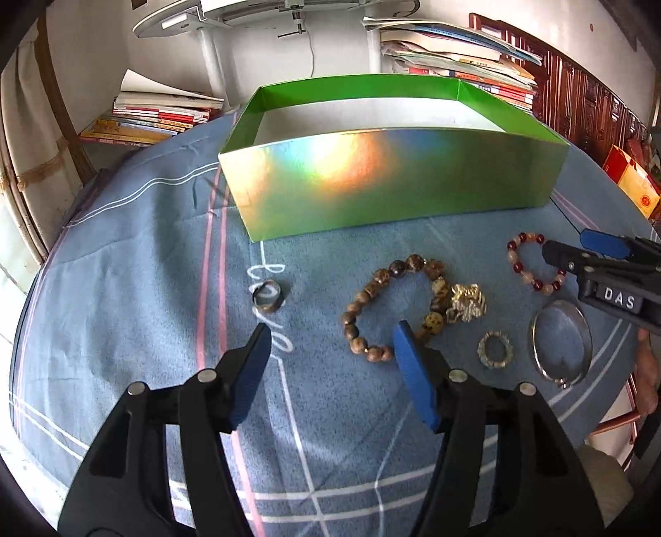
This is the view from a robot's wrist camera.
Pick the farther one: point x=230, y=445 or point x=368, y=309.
point x=368, y=309
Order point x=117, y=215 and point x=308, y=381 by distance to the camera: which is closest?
point x=308, y=381
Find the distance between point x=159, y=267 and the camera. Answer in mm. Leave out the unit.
172
